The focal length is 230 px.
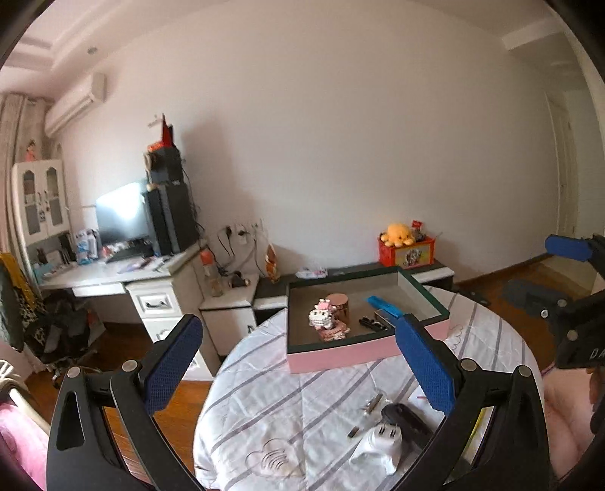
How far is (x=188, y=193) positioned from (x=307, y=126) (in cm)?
83.9

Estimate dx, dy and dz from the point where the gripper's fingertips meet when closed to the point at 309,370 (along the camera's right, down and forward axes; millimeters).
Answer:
(21, 159, 202)

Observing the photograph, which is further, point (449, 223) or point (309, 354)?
point (449, 223)

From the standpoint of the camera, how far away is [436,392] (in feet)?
0.20

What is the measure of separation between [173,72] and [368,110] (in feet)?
4.47

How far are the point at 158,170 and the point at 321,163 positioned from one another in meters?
0.93

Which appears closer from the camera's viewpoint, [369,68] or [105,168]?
[369,68]

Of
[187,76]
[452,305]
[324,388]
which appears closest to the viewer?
[324,388]

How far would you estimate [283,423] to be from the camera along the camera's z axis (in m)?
0.24

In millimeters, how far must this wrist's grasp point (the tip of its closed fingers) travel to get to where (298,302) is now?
407

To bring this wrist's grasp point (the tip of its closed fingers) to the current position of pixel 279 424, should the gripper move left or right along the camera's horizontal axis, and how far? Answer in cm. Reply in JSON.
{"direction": "left", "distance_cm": 2.2}

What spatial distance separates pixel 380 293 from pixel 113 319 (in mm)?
2319

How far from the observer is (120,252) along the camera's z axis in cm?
129.6

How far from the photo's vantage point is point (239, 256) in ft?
4.74

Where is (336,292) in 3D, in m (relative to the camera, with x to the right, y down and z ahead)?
(0.096, 0.106, 0.543)

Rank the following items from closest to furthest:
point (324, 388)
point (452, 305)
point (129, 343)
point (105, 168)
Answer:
1. point (324, 388)
2. point (452, 305)
3. point (105, 168)
4. point (129, 343)

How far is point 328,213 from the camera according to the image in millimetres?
1400

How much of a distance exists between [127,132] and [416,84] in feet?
6.84

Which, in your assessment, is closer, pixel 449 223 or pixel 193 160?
pixel 193 160

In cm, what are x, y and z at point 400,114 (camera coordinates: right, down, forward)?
(68.4, -88.0, 123.7)

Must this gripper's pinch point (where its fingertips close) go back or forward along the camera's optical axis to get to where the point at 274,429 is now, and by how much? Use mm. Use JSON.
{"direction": "forward", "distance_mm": 102}

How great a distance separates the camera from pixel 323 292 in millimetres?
543

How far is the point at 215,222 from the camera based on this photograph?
4.583 feet

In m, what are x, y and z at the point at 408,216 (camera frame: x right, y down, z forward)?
(0.749, -0.215, 1.417)

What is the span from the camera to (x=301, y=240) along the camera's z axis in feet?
4.73

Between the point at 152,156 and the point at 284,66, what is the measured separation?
3.163 ft

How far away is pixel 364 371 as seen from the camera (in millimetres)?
314
